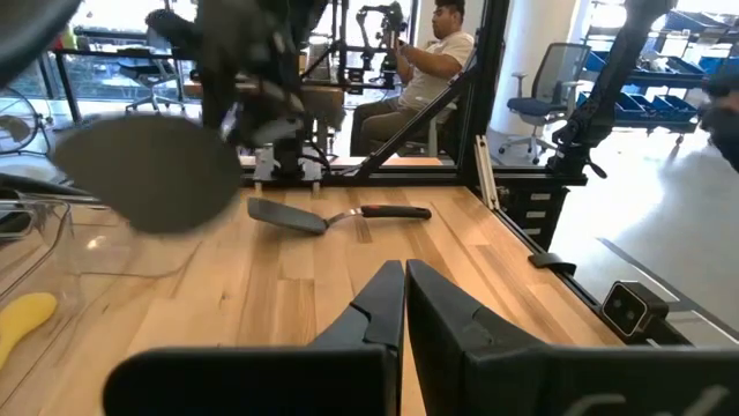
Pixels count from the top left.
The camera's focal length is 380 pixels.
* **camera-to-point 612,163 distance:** 386.4 centimetres
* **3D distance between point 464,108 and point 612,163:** 394.0 centimetres
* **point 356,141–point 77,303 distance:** 209.1 centimetres
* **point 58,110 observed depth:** 360.4 centimetres
